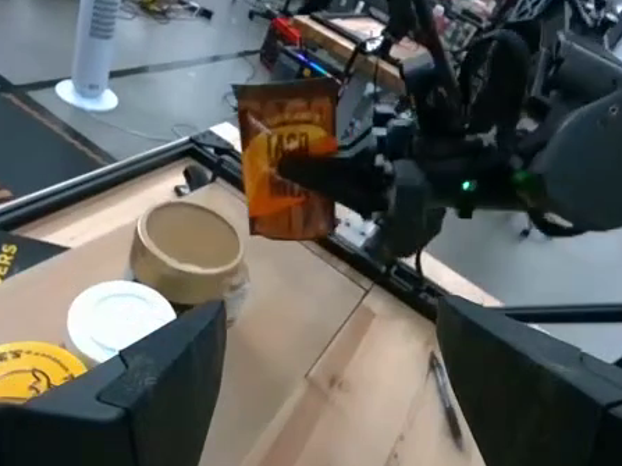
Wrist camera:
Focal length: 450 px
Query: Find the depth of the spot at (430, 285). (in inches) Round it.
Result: 29 inches
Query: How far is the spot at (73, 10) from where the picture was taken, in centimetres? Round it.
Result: 318 centimetres
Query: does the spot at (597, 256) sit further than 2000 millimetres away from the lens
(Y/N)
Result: Y
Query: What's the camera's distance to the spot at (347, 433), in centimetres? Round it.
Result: 49 centimetres
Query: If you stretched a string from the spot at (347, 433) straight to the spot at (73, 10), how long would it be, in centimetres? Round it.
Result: 371 centimetres
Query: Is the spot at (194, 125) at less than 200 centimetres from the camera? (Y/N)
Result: N
